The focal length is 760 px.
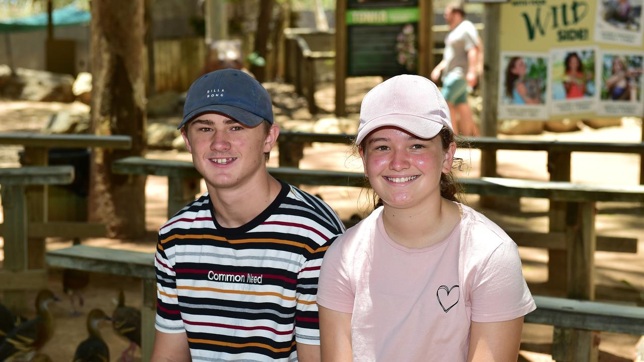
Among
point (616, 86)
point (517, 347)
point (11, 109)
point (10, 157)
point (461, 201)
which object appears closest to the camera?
point (517, 347)

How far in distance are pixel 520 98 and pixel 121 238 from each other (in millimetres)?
3869

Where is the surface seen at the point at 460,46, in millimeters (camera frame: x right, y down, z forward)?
(1590, -1544, 8758)

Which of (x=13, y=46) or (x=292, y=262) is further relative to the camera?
(x=13, y=46)

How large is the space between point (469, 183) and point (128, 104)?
346 cm

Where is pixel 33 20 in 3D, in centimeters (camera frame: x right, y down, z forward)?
(-1120, -623, 2969)

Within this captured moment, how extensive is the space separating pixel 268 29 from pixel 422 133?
56.1 ft

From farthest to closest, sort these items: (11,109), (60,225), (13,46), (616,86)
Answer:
1. (13,46)
2. (11,109)
3. (616,86)
4. (60,225)

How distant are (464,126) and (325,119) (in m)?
3.72

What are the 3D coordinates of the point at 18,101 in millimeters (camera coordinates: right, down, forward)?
(-7745, -2021, 19469)

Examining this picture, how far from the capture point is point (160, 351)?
95.9 inches

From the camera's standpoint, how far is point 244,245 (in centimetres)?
229

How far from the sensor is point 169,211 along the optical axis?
4273mm

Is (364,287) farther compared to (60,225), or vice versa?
(60,225)

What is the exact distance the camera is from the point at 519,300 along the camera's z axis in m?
1.88

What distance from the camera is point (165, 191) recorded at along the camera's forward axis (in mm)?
8469

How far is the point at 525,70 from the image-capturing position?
23.5 feet

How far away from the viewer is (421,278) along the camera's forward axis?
1956 mm

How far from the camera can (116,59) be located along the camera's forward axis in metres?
6.25

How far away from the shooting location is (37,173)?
14.0 feet

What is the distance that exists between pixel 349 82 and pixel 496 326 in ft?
61.9

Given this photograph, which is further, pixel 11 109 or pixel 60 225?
pixel 11 109

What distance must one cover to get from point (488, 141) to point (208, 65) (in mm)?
2855
